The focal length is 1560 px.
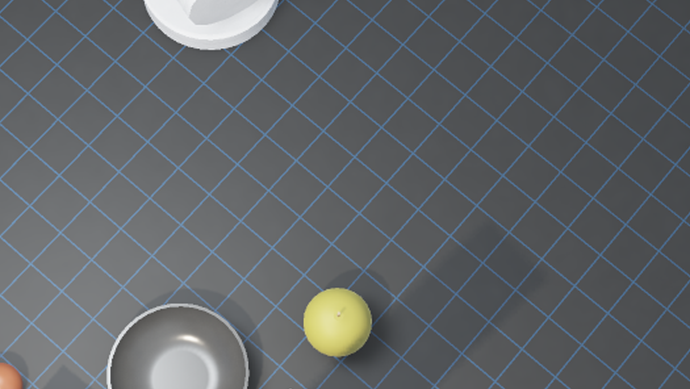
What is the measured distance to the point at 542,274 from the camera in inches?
60.53

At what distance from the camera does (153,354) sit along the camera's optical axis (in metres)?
1.500

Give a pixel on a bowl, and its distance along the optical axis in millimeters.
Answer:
(178, 373), 1495 millimeters

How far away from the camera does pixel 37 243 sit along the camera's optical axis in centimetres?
153.0

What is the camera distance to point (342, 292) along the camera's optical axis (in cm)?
147.5

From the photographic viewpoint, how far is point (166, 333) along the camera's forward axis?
59.08 inches

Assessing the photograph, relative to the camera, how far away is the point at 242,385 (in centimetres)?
147.0

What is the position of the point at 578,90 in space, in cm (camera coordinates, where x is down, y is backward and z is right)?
(-10.7, -159.3, 23.9)

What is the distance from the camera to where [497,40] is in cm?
160.5

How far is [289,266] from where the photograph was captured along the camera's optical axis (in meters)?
1.532
